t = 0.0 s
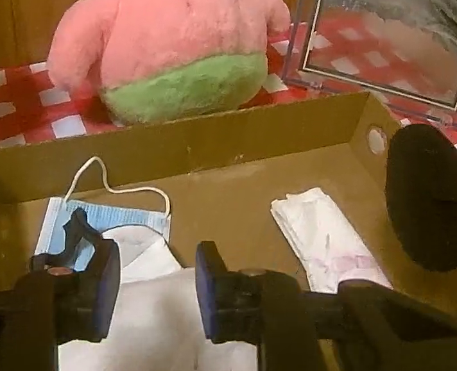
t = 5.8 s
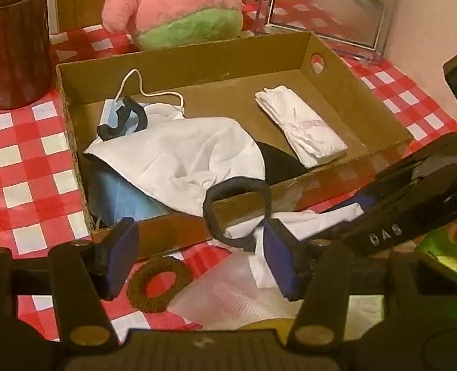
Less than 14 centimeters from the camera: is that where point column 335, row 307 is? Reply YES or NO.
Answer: YES
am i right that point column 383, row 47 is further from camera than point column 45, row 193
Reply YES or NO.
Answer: YES
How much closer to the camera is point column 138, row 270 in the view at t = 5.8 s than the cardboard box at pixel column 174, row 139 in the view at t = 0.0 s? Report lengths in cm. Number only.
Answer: 5.2
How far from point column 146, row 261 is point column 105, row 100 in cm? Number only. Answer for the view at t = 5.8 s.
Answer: 21.0
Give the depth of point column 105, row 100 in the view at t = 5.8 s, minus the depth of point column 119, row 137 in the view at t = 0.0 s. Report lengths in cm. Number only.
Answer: 8.6
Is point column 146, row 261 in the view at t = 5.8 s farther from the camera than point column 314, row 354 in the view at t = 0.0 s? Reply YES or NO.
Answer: YES
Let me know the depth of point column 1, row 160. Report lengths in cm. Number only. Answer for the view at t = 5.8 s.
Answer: 35.4
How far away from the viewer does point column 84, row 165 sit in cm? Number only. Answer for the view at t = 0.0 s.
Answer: 33.9
